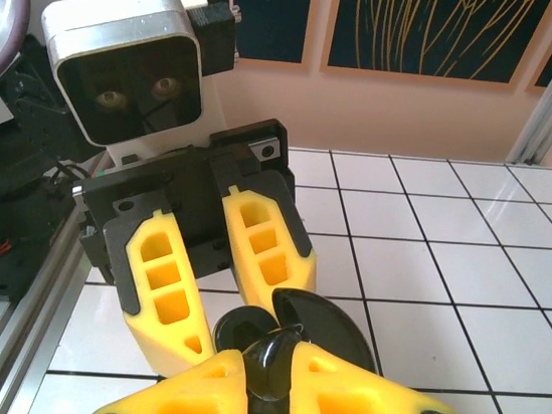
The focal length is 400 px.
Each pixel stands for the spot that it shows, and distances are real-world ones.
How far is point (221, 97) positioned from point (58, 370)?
491mm

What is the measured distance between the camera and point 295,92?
26.86 inches

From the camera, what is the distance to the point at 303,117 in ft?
2.320

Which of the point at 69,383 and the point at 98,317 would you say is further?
the point at 98,317

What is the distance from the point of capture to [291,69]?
2.165ft

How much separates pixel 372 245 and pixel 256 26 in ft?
1.236

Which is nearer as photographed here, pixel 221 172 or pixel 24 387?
pixel 221 172

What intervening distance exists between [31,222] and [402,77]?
588 mm

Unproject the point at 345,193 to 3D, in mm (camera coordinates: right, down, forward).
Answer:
(99, -19, 579)

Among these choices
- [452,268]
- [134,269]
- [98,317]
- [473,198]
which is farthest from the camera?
[473,198]

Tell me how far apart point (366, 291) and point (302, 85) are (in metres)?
0.383

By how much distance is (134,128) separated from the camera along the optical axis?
133 mm

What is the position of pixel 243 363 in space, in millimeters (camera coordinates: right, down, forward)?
(-7, 33, 81)

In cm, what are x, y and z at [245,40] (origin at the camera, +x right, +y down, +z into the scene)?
(-4.8, -26.0, 63.1)

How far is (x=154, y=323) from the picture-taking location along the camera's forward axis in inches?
4.84

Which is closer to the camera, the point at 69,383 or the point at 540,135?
the point at 69,383

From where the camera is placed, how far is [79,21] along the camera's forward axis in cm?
10.9

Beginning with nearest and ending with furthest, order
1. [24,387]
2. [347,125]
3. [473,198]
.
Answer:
1. [24,387]
2. [473,198]
3. [347,125]

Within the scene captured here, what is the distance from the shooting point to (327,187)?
586 millimetres

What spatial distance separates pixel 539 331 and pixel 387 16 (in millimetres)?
475

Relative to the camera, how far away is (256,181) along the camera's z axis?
0.534 ft

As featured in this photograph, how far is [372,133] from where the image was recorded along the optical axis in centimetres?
73.0

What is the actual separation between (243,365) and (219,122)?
123 millimetres
